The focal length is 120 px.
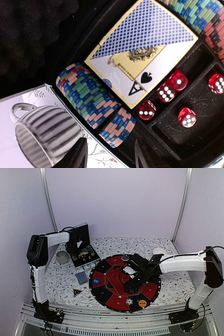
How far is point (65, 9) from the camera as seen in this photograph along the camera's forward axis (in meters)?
0.084

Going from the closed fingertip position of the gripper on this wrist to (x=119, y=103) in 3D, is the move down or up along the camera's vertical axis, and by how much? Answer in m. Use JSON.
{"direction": "up", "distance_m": 0.030}

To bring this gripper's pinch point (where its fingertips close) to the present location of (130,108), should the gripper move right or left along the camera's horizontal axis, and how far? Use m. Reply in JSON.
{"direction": "right", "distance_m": 0.018}

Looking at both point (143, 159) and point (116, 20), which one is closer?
point (143, 159)

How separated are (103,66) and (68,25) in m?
0.054

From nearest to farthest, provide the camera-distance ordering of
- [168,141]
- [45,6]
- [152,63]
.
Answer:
[45,6], [152,63], [168,141]

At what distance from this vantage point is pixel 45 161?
0.136 m

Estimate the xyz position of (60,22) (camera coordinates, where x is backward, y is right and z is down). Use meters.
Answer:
(-0.093, -0.046, -0.055)

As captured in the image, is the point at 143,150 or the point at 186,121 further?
the point at 186,121

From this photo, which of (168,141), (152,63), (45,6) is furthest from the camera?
(168,141)

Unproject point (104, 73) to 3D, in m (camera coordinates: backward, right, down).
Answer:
(-0.112, -0.006, -0.008)

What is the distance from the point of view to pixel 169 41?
0.090m

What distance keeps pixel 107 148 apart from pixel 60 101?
78 millimetres

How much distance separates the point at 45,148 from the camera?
97 mm

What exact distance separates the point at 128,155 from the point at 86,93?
0.306 feet

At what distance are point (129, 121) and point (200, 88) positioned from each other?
0.277ft

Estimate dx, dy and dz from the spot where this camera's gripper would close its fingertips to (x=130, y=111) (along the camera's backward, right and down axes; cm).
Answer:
(-2.6, 2.0, -2.2)

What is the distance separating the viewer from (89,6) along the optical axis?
9.2cm

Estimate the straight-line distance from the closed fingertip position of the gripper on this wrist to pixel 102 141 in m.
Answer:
0.037

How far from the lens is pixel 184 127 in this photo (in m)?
0.114

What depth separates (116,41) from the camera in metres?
0.104

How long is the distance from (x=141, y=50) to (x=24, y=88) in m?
0.124

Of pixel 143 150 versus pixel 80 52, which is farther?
pixel 80 52

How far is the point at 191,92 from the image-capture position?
4.22 inches

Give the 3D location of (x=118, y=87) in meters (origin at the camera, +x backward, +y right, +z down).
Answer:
(-0.109, 0.007, 0.005)

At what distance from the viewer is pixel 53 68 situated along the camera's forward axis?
0.120 meters

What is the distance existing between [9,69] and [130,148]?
0.509 feet
